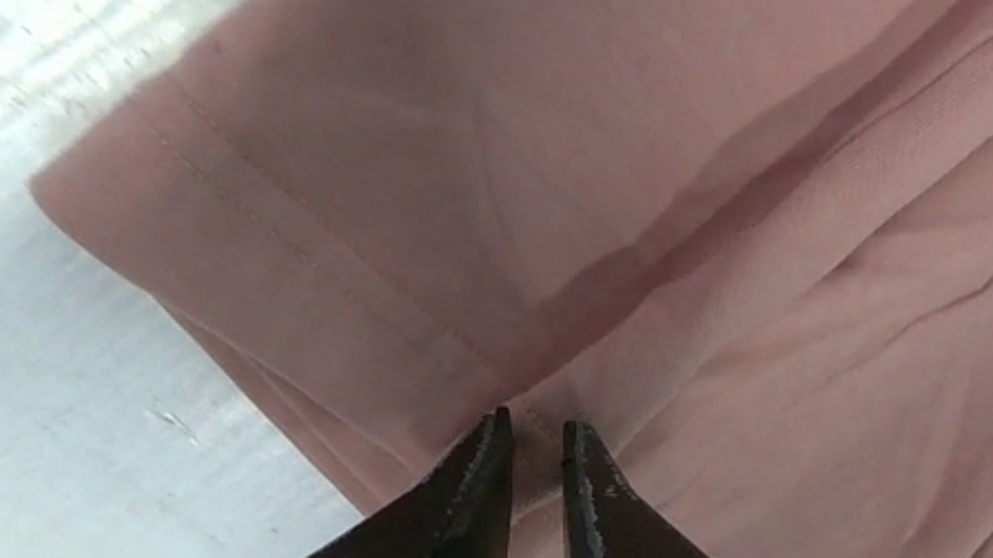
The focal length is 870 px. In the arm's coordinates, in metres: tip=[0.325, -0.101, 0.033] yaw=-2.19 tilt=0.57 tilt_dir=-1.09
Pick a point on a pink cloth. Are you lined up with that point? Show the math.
Pink cloth: pixel (819, 147)
Where the gripper would land: (508, 384)
Gap right in the image: about 0.064 m
Gap up in the image: about 0.043 m
Image right, in the arm's axes = (cos(yaw), sin(yaw)) = (cos(-2.19), sin(-2.19)) = (-0.580, -0.814)
Image up, in the arm's axes = (-sin(yaw), cos(yaw)) = (0.814, -0.580)
Move = gap right * image right + gap up * image up = 0.064 * (-0.580, -0.814) + 0.043 * (0.814, -0.580) = (-0.002, -0.077) m
Target = tip + move = (0.325, -0.101) + (-0.002, -0.077) = (0.323, -0.178) m
Length of the move = sqrt((-0.002)^2 + (-0.077)^2) = 0.077 m
Lined up (within 0.02 m)? 0.077 >= 0.02, so no
